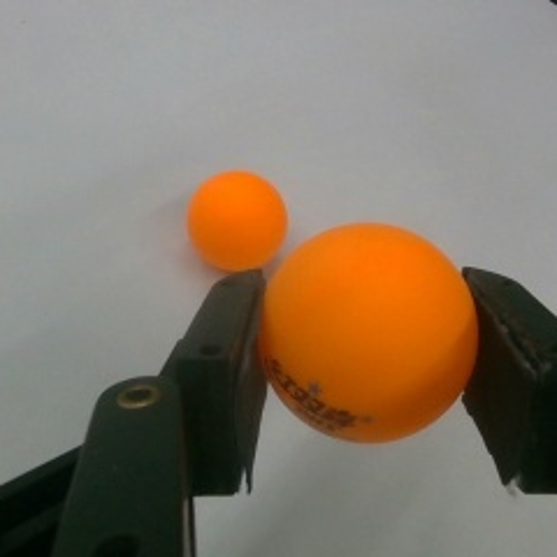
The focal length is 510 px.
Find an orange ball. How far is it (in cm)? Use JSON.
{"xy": [370, 314], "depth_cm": 6.7}
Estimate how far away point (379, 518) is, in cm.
17.3
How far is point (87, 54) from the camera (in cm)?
26.1
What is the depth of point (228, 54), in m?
0.29
